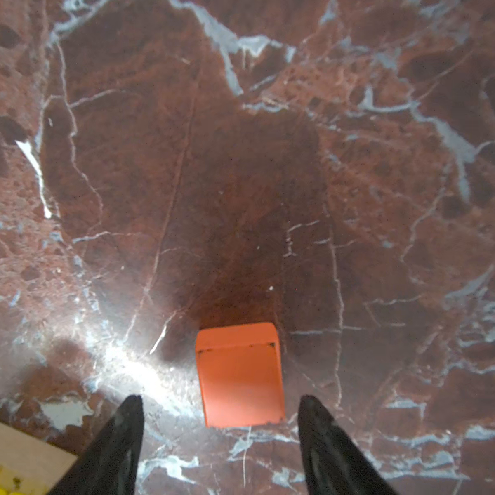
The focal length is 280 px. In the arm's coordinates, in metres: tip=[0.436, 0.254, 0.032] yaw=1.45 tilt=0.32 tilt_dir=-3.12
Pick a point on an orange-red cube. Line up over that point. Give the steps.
Orange-red cube: at (239, 368)
Spot straight below the gripper: (215, 398)
Offset right in the image ≈ 0.009 m
Offset up in the image ≈ 0.011 m
Image right, in the arm's axes = (cos(yaw), sin(yaw)) = (cos(1.45), sin(1.45)) = (0.121, 0.993)
Image up, in the arm's axes = (-sin(yaw), cos(yaw)) = (-0.993, 0.121)
Move = offset right × image right + offset up × image up = 0.009 × (0.121, 0.993) + 0.011 × (-0.993, 0.121) = (-0.010, 0.010) m
Target = tip + move = (0.436, 0.254) + (-0.010, 0.010) = (0.426, 0.264) m
Distance to move = √((-0.010)² + 0.010²) = 0.014 m
Lined up already (within 0.02 m)? 0.014 < 0.02, so yes
